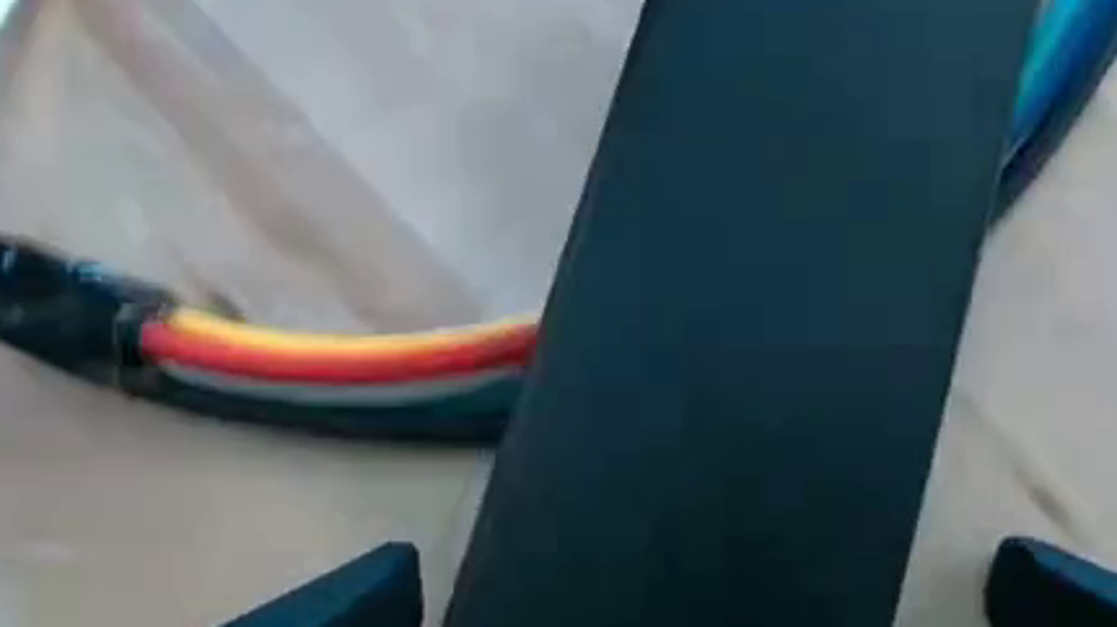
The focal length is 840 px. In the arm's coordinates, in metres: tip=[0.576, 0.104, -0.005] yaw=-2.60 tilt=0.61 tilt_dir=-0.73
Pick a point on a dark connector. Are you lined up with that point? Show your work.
Dark connector: pixel (45, 299)
Where the gripper would land if lowered straight down: (722, 583)
Error right in the picture ~ -0.105 m
Error up in the picture ~ 0.045 m
Picture right, in the arm's axes = (cos(yaw), sin(yaw)) = (cos(-2.60), sin(-2.60)) = (-0.857, -0.516)
Picture up, in the arm's axes = (-sin(yaw), cos(yaw)) = (0.516, -0.857)
Move = error right * picture right + error up * picture up = -0.105 * (-0.857, -0.516) + 0.045 * (0.516, -0.857) = (0.113, 0.016) m
Goal = tip + move = (0.576, 0.104) + (0.113, 0.016) = (0.689, 0.120) m
Distance to move = sqrt(0.113**2 + 0.016**2) = 0.114 m
Lined up (within 0.02 m)? 0.114 >= 0.02, so no
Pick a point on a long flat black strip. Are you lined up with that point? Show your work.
Long flat black strip: pixel (747, 415)
Where the gripper would land if lowered straight down: (722, 583)
Error right in the picture ~ 0.005 m
Error up in the picture ~ 0.018 m
Picture right, in the arm's axes = (cos(yaw), sin(yaw)) = (cos(-2.60), sin(-2.60)) = (-0.857, -0.516)
Picture up, in the arm's axes = (-sin(yaw), cos(yaw)) = (0.516, -0.857)
Move = error right * picture right + error up * picture up = 0.005 * (-0.857, -0.516) + 0.018 * (0.516, -0.857) = (0.005, -0.018) m
Goal = tip + move = (0.576, 0.104) + (0.005, -0.018) = (0.581, 0.086) m
Distance to move = sqrt(0.005**2 + (-0.018)**2) = 0.019 m
Lined up (within 0.02 m)? 0.019 < 0.02, so yes
